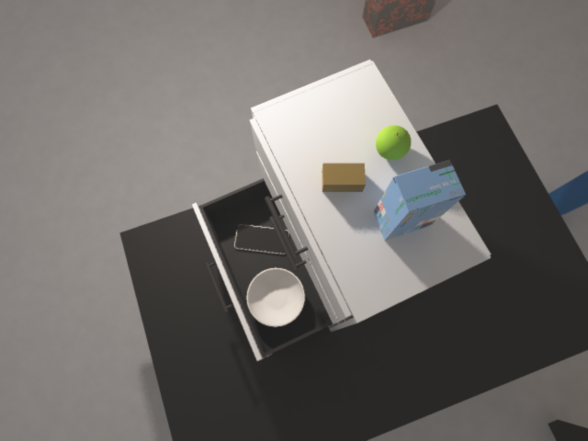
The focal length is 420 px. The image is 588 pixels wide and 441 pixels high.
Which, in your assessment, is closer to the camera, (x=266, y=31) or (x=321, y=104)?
(x=321, y=104)

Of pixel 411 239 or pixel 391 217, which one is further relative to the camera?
pixel 411 239

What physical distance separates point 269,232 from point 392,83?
1.717m

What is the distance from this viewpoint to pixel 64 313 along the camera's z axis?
2145 millimetres

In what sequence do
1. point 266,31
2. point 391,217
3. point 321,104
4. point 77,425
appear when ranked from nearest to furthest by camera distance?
point 391,217
point 321,104
point 77,425
point 266,31

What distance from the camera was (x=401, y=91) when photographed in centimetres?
250.0

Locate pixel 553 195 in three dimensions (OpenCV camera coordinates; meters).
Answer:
(1.394, -0.136, 2.240)

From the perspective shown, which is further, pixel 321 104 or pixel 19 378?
pixel 19 378

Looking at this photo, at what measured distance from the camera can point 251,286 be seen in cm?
111.0

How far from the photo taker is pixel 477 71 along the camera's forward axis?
2.536 metres

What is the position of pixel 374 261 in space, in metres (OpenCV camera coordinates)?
(0.144, 0.073, 0.745)

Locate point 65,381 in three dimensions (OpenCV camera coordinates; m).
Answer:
(-1.123, 0.793, 2.052)

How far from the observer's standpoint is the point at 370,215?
76.9cm

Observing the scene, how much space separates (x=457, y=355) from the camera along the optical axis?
1249 millimetres

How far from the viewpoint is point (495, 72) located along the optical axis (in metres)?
2.534

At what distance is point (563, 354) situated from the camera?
1247 mm

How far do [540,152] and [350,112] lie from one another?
202.8cm

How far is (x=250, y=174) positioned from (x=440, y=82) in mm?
1277

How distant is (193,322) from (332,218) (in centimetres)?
71.2

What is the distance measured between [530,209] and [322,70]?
1585 mm

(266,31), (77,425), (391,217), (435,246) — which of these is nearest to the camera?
(391,217)

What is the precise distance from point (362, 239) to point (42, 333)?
2025mm

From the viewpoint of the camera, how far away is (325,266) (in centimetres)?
75.6
